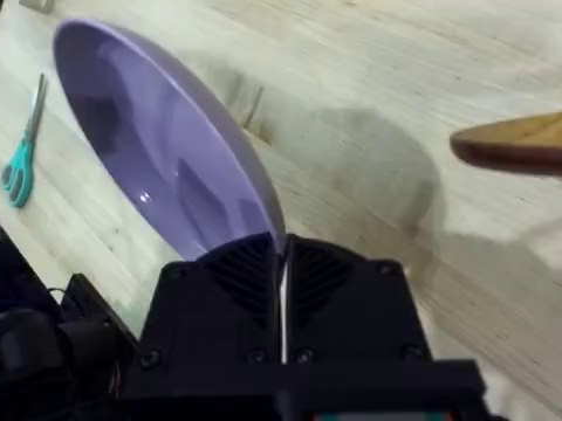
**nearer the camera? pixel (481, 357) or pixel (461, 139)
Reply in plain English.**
The nearer one is pixel (461, 139).

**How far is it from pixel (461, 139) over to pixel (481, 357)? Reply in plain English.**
Close to 253 mm.

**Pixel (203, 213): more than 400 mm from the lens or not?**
Nope.

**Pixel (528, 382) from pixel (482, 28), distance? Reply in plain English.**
roughly 260 mm

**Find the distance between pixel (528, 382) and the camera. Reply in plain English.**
Close to 301 mm.

